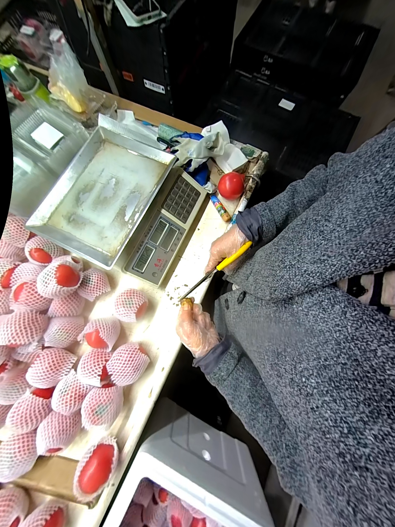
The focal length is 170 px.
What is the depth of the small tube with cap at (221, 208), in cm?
53.7
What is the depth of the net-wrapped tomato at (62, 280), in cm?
41.0
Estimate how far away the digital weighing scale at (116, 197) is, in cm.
47.6
